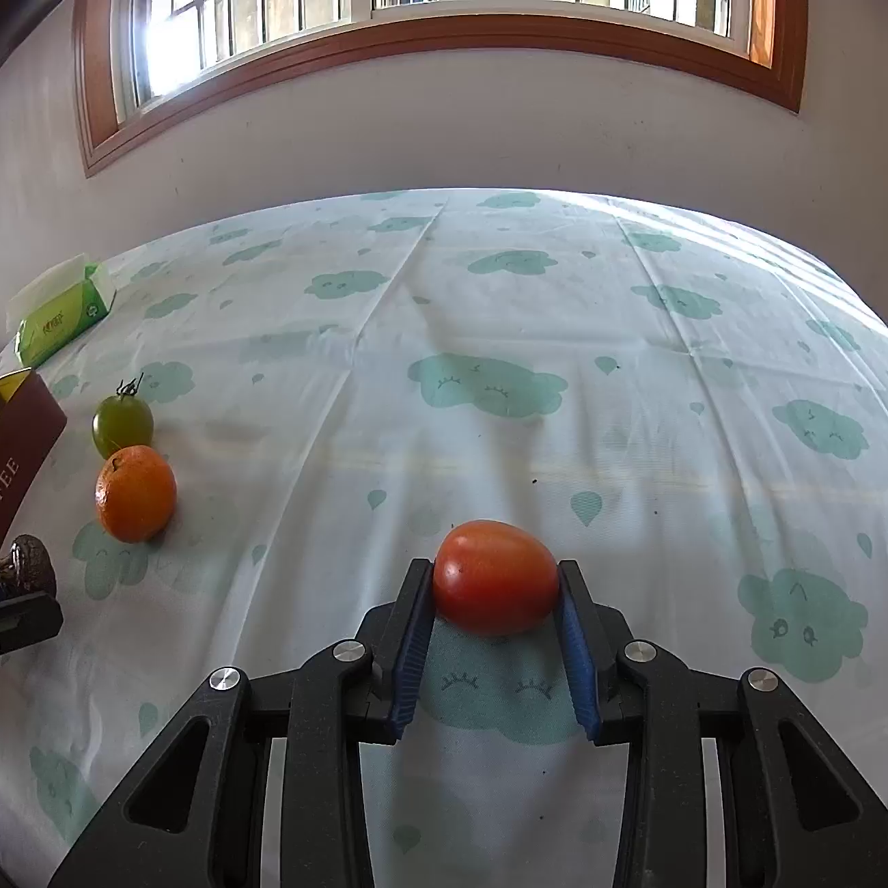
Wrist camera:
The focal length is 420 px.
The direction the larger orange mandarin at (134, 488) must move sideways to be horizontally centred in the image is right.
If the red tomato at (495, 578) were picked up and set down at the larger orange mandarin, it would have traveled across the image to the left.
